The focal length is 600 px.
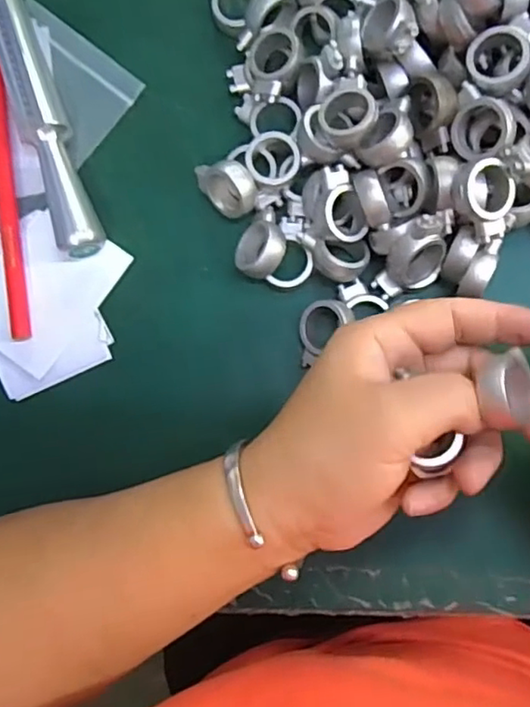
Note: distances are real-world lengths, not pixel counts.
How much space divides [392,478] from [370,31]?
205mm

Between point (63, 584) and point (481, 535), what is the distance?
177 mm

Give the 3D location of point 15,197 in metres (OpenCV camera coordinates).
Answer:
(-0.122, -0.077, 0.303)

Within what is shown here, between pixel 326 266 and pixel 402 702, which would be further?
pixel 326 266

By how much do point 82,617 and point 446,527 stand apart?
15.6cm

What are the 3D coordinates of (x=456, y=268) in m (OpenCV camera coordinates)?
(0.086, -0.038, 0.262)

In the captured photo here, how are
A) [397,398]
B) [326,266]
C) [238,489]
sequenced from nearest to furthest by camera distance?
[397,398], [238,489], [326,266]

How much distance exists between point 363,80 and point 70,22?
0.158m

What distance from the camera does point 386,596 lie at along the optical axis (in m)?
0.271

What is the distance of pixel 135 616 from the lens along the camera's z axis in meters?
0.223

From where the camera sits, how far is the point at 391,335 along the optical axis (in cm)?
22.6

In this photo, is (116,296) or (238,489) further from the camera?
(116,296)

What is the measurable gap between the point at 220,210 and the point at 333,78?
0.079m

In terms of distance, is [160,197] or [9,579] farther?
[160,197]

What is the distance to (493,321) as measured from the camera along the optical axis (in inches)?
8.91

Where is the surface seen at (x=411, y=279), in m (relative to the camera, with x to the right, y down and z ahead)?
(0.067, -0.034, 0.269)

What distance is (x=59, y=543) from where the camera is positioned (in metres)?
0.224

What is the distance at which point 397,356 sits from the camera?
8.97 inches

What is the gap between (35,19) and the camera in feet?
1.024

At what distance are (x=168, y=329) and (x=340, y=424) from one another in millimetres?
128

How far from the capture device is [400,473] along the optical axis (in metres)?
0.203

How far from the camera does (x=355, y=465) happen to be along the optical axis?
0.199m

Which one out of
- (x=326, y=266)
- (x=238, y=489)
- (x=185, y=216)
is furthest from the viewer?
(x=185, y=216)
